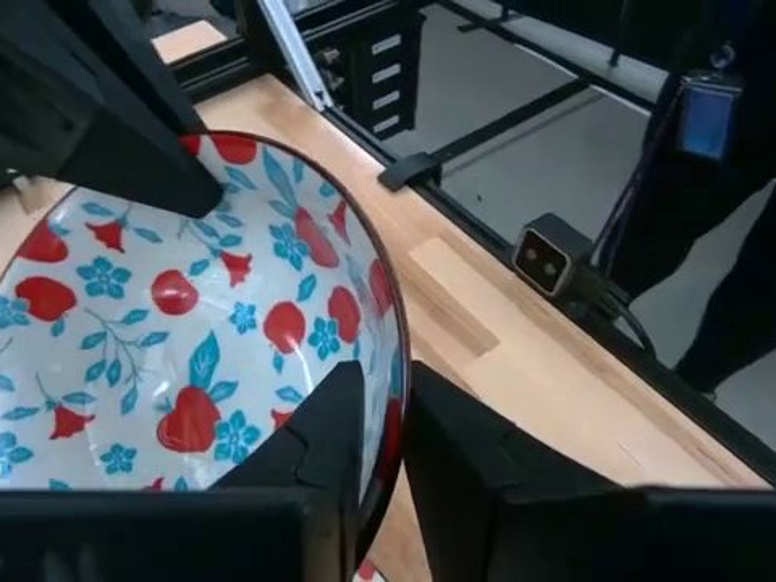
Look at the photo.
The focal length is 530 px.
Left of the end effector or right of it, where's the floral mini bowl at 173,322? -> Left
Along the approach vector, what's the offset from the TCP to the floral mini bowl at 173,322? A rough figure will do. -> Roughly 0.05 m
